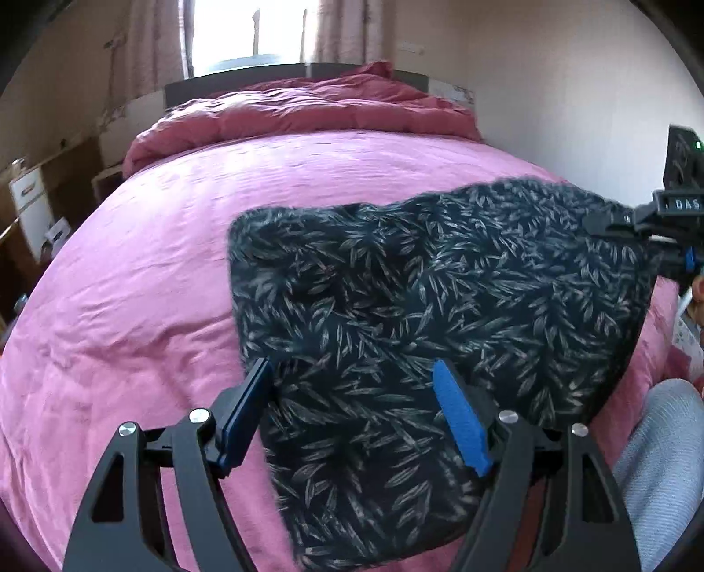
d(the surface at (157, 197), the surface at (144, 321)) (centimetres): 37.9
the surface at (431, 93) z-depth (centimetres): 183.0
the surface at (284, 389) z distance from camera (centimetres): 12.8
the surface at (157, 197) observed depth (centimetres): 41.0
